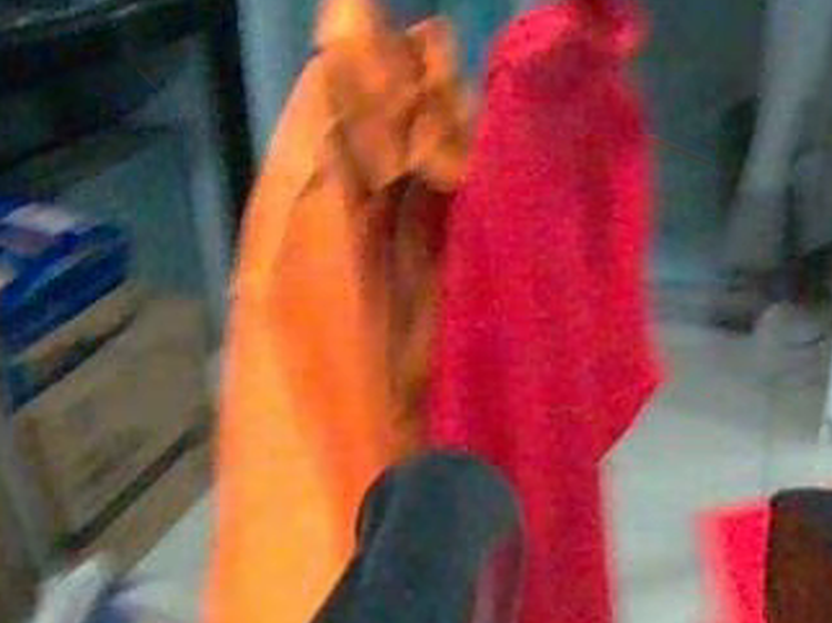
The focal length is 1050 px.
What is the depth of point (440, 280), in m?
0.507
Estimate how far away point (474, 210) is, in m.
0.474
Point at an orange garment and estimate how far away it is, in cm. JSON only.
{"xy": [363, 166], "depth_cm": 47.8}
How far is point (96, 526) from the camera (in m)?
1.226
